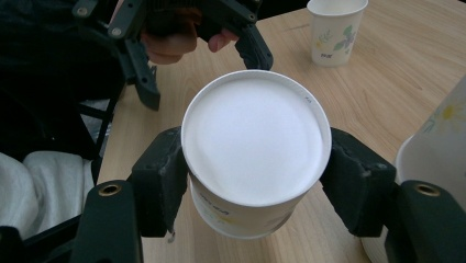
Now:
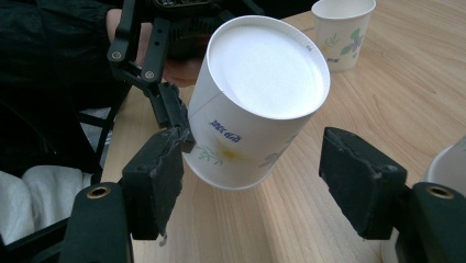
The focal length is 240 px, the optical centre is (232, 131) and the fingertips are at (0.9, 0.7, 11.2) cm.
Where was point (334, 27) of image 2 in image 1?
[328, 24]
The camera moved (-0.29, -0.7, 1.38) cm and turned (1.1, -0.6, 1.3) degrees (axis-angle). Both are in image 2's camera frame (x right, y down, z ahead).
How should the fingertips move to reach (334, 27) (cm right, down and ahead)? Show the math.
In image 1: (328, 24)
Lens distortion: small
Corrected for the turn = (328, 24) rotated by (-1.1, 0.6, -1.3) degrees = (328, 27)
Disparity in x = 328 - 334 = -6 px, too small to triangulate
Depth ≈ 28.5 cm
Right of the camera ≈ 12.3 cm
Down from the camera ≈ -12.4 cm
From the fingertips = (right, down, depth) - fingertips = (12.3, -12.4, 28.5) - (0.9, 0.7, 11.2) = (11.4, -13.1, 17.3) cm
Between the fingers? no
